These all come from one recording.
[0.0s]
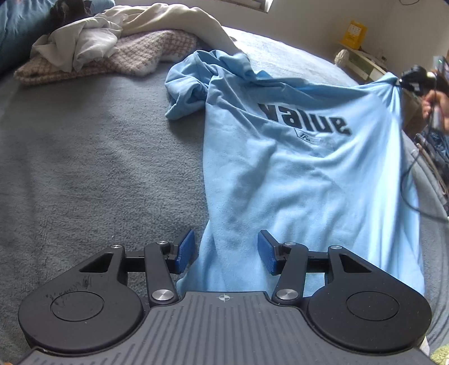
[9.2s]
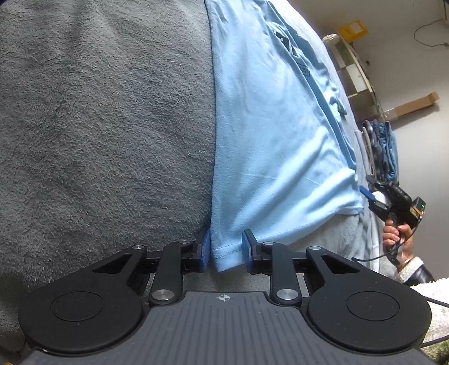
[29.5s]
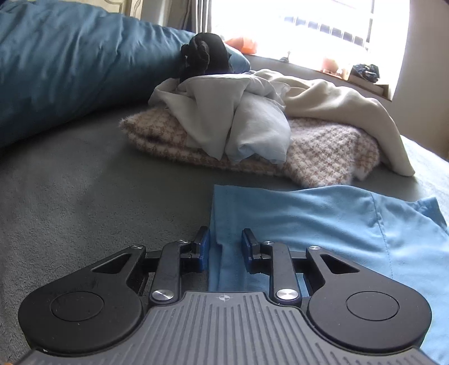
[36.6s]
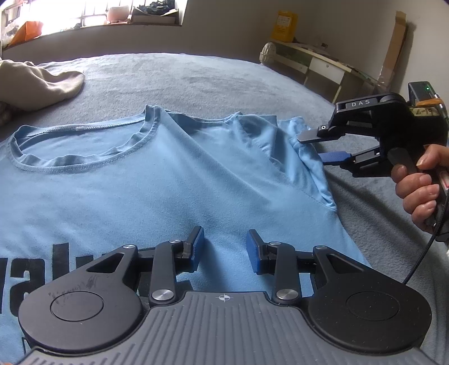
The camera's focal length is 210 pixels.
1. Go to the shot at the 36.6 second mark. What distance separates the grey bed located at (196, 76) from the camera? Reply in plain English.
The depth is 0.491 meters.
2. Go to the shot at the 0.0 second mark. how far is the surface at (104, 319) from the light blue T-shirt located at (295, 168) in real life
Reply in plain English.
Roughly 0.217 meters in a straight line.
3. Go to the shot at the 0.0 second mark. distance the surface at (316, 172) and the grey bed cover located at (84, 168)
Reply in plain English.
It comes to 0.247 meters.
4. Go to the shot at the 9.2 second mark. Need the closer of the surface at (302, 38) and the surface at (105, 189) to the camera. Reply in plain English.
The surface at (105, 189) is nearer the lens.
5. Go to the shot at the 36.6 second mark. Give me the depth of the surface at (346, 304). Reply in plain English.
Around 0.051 meters.
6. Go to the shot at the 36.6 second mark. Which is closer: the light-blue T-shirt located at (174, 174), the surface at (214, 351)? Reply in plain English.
the surface at (214, 351)
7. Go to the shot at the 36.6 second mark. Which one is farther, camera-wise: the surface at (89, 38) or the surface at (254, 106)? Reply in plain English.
The surface at (89, 38).
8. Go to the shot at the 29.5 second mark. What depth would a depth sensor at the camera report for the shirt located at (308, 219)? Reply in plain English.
I'd estimate 0.169 meters.
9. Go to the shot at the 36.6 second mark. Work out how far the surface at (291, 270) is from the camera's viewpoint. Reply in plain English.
Close to 0.077 meters.
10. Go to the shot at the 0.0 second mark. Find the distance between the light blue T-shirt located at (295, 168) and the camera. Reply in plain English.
Around 0.222 meters.
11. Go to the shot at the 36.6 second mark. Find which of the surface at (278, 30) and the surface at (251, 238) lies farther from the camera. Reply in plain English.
The surface at (278, 30) is more distant.
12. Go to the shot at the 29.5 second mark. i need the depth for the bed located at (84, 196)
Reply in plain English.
It's 0.166 meters away.
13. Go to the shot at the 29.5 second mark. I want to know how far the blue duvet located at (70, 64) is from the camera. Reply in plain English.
Maybe 0.215 meters.
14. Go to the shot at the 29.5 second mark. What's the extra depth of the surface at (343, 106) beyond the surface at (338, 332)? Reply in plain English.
The surface at (343, 106) is 0.246 meters farther back.
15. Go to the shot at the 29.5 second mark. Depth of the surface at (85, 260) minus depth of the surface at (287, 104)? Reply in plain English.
Looks like -0.215 meters.
